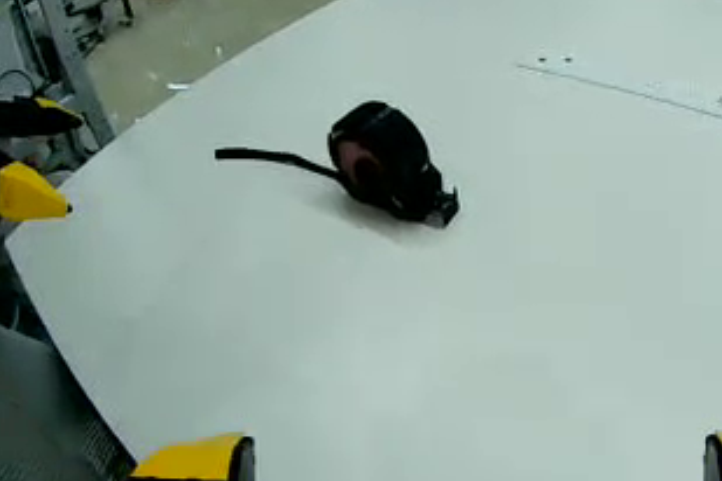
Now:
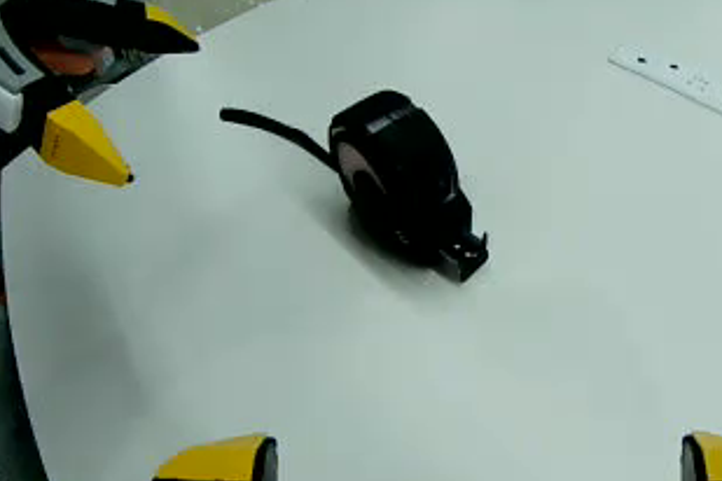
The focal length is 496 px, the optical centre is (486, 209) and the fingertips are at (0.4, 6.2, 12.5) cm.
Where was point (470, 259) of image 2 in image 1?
[447, 208]
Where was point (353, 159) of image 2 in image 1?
[353, 152]
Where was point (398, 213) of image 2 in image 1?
[392, 184]
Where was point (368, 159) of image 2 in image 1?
[366, 148]
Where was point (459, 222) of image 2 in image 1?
[434, 186]
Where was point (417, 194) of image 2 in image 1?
[404, 168]
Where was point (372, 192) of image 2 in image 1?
[370, 174]
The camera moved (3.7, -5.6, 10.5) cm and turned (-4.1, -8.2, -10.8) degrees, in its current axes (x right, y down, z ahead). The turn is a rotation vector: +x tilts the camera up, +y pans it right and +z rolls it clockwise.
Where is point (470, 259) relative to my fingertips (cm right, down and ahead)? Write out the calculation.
Same point in image 1: (447, 208)
Lens distortion: small
Corrected for the turn = (447, 208) rotated by (4.1, 8.2, 10.8) degrees = (522, 172)
Shift in y = 172 - 259 = -87 px
Pixels from centre = 172 - 209 = -37 px
Depth = (focal length × move down - pixels from centre × move ahead) / shift = (496 × (-5.6) - (-37) × 10.5) / (-87) = (-2777.6 - (-388.5)) / (-87) = -2389.1 / (-87) = 27.5 cm
Right of the camera = (x - centre x) × depth / focal length = (470 - 486) × 27.5 / 496 = -0.9 cm
Down from the camera = (y - centre y) × depth / focal length = (259 - 209) × 27.5 / 496 = 2.8 cm
Offset = (right, down, depth) - fingertips = (-0.9, 2.8, 27.5) - (0.4, 6.2, 12.5) = (-1.3, -3.4, 15.0) cm
If I closed now, would that point be between the fingertips? no
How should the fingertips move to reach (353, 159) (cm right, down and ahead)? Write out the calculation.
Same point in image 1: (353, 152)
Lens distortion: small
Corrected for the turn = (353, 152) rotated by (4.1, 8.2, 10.8) degrees = (441, 101)
Shift in x = 441 - 353 = 88 px
Pixels from centre = 441 - 486 = -45 px
Depth = (focal length × move right - pixels from centre × move ahead) / shift = (496 × 3.7 - (-45) × 10.5) / 88 = (1835.2 - (-472.5)) / 88 = 2307.7 / 88 = 26.2 cm
Right of the camera ≈ -7.2 cm
Down from the camera ≈ -2.7 cm
Offset = (right, down, depth) - fingertips = (-7.2, -2.7, 26.2) - (0.4, 6.2, 12.5) = (-7.6, -8.9, 13.7) cm
If I closed now, would that point be between the fingertips? no
